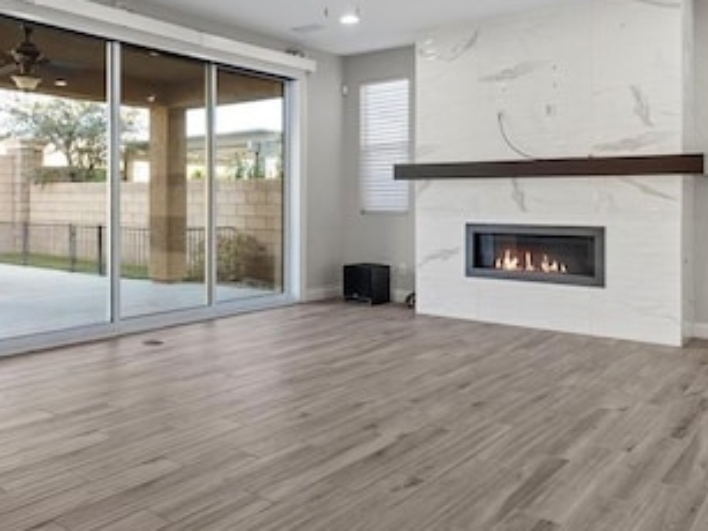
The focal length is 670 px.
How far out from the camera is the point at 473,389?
4.49 m

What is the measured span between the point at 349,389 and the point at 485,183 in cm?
336

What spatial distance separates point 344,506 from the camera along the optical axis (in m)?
2.68

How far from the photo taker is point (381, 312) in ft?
23.9

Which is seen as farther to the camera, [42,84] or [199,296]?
[199,296]

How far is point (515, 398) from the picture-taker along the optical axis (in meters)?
4.34

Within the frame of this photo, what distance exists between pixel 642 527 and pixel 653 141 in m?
4.25

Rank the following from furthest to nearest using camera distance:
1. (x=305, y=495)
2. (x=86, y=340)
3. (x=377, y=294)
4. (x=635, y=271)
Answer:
(x=377, y=294)
(x=635, y=271)
(x=86, y=340)
(x=305, y=495)

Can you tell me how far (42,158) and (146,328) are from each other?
178cm

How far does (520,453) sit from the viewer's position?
341cm

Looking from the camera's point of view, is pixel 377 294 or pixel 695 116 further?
pixel 377 294

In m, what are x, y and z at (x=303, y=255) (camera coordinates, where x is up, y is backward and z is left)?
(0.13, -7.70, 0.61)

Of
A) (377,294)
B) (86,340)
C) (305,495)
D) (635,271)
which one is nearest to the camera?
(305,495)

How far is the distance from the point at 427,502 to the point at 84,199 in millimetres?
3848

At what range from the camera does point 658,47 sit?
6.17 meters

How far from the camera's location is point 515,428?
3766 millimetres

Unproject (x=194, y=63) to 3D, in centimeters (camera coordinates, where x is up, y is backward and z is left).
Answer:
(199, -635, 157)

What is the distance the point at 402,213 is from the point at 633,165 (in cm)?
256

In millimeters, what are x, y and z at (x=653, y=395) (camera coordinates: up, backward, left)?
(-745, -4611, -1699)

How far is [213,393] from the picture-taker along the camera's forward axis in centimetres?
405

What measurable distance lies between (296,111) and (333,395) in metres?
4.25

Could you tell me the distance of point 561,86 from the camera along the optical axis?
6.58 meters

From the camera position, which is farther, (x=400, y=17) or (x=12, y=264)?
(x=400, y=17)
